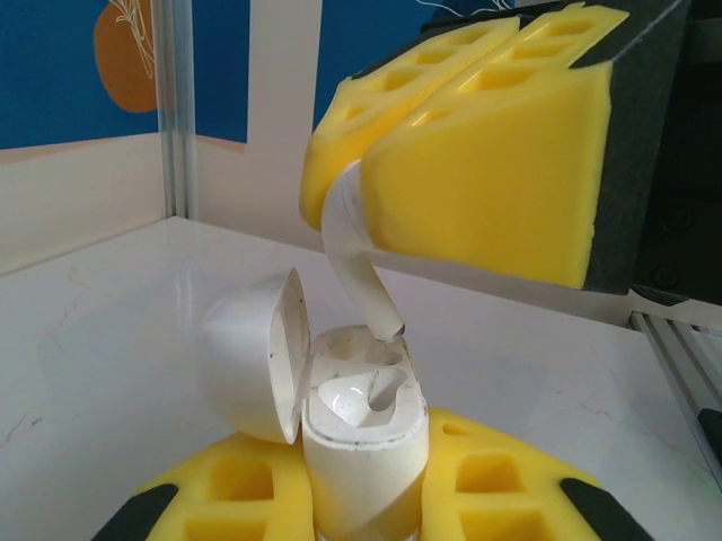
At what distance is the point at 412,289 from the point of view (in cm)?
58.2

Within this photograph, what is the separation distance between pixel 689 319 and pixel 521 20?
0.635m

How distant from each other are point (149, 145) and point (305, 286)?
1.208ft

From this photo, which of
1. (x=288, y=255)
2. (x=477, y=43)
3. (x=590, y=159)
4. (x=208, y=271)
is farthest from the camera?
(x=288, y=255)

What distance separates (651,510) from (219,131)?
27.93 inches

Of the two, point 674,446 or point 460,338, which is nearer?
point 674,446

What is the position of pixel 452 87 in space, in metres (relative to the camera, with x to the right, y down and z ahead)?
(0.015, -0.030, 0.073)

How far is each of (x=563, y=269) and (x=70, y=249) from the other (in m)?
0.685

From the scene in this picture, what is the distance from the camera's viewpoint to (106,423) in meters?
0.319

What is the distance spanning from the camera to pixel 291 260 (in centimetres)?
61.8

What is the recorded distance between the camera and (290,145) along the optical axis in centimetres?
68.1

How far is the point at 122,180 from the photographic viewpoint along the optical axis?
658 millimetres

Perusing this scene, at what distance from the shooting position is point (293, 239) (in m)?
0.733

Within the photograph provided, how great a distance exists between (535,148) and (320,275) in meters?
0.532

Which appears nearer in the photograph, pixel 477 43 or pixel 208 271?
pixel 477 43

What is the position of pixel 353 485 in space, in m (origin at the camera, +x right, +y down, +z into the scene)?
(-0.001, 0.030, 0.062)

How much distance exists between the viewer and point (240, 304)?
0.236 feet

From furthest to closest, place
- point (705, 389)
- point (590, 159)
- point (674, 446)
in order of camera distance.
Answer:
point (705, 389), point (674, 446), point (590, 159)

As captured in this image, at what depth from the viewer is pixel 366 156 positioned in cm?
6.3

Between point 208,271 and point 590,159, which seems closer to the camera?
point 590,159

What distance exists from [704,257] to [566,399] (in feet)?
1.136

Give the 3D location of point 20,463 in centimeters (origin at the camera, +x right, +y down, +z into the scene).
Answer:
(-21.7, 12.4, 28.0)

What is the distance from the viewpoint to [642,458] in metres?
0.349
